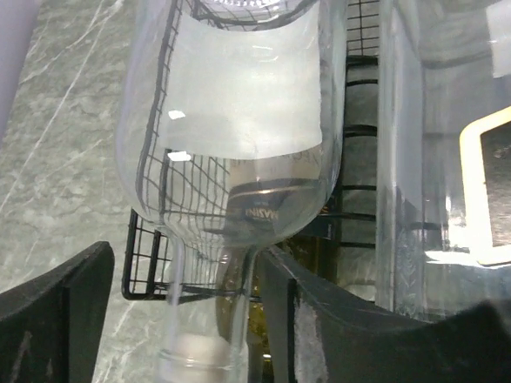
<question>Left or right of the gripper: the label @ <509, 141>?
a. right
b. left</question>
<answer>a</answer>
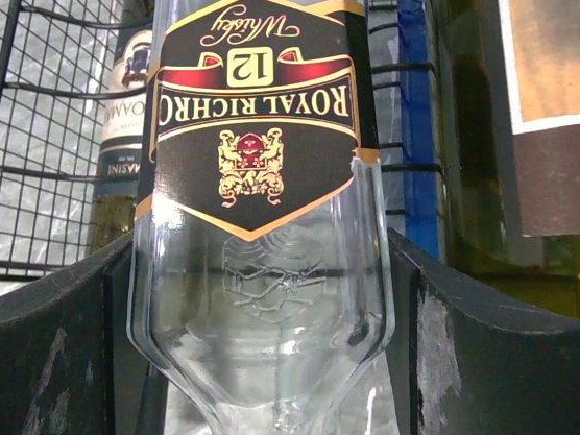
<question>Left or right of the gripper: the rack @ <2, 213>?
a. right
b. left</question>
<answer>b</answer>
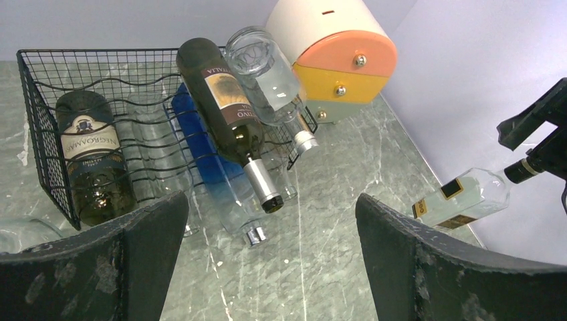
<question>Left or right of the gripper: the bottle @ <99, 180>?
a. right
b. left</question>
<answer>b</answer>
